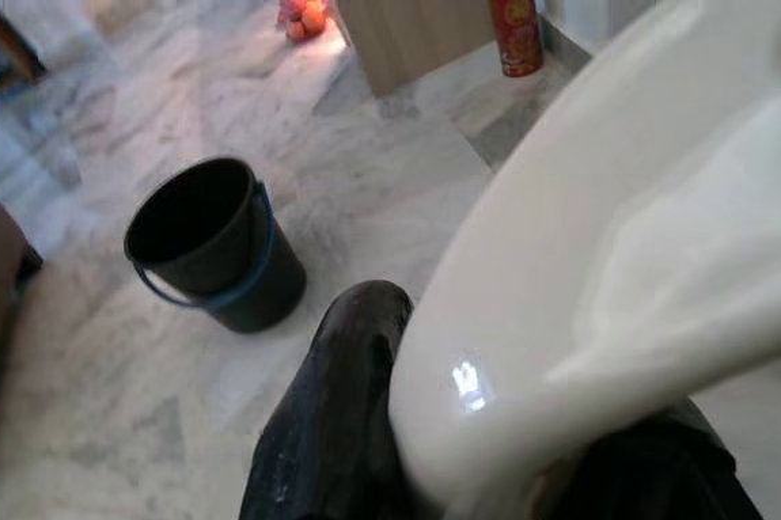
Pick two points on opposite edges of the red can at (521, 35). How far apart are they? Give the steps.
Physical size ≈ 9.4 cm
Opposite edges: (497, 39), (539, 33)
Size in pixels = √((539 − 497)² + (39 − 33)²) = 42 px
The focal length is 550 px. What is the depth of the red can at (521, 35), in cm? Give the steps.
Depth = focal length × physical size ÷ size in pixels = 550 × 9.4 ÷ 42 = 123.1 cm
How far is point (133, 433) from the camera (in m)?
1.12
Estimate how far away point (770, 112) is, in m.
0.05
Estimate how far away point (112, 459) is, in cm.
110.5
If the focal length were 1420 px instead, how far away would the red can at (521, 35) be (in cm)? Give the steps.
Depth = focal length × physical size ÷ size in pixels = 1420 × 9.4 ÷ 42 = 317.8 cm
